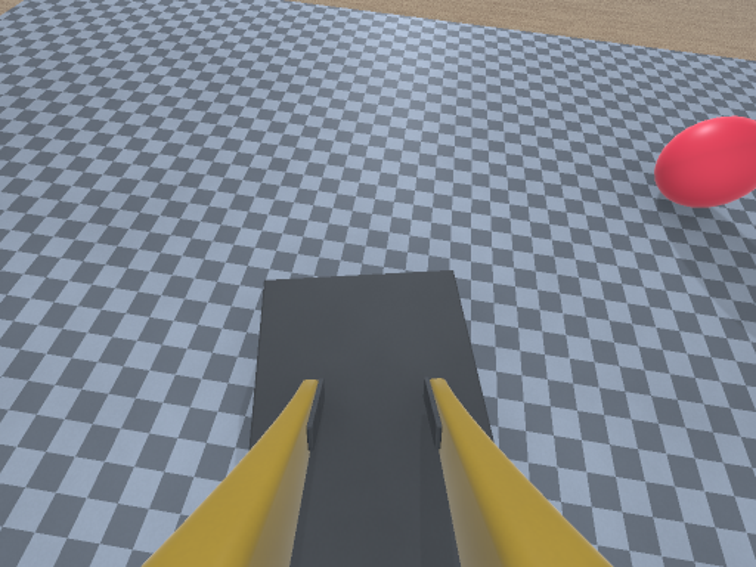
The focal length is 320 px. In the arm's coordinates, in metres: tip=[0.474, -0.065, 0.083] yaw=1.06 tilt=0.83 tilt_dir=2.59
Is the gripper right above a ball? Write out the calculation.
Ball: pixel (709, 163)
Spot straight below the gripper: (373, 390)
Offset right in the image ≈ 0.155 m
Offset up in the image ≈ 0.098 m
Image right, in the arm's axes = (cos(yaw), sin(yaw)) = (cos(1.06), sin(1.06)) = (0.489, 0.872)
Image up, in the arm's axes = (-sin(yaw), cos(yaw)) = (-0.872, 0.489)
Move = offset right × image right + offset up × image up = 0.155 × (0.489, 0.872) + 0.098 × (-0.872, 0.489) = (-0.010, 0.183) m
Goal = tip + move = (0.474, -0.065) + (-0.010, 0.183) = (0.464, 0.118) m
Distance to move = √((-0.010)² + 0.183²) = 0.183 m
Lined up (within 0.02 m)? 0.183 ≥ 0.02, so no
